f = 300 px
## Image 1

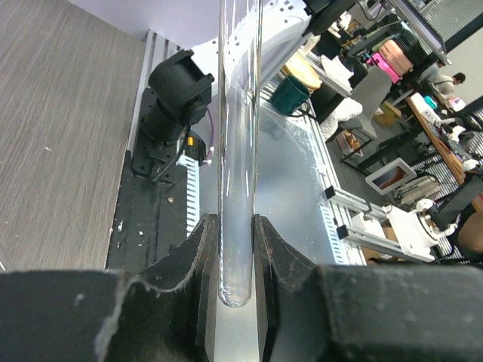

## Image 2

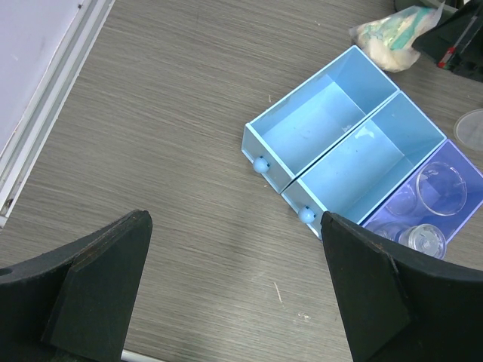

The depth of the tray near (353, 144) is 386 mm.
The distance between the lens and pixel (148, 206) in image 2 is 347 mm.
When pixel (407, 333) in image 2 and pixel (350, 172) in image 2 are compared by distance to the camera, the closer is pixel (407, 333) in image 2.
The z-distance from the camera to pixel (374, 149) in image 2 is 388 mm.
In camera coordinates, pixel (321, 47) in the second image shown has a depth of 421 mm.
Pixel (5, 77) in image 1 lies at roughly 398 mm from the camera.
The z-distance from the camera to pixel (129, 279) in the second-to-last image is 33 mm.
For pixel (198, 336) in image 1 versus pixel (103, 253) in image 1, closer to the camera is pixel (198, 336) in image 1.
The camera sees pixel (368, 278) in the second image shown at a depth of 97 mm.
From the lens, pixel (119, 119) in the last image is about 367 mm away.
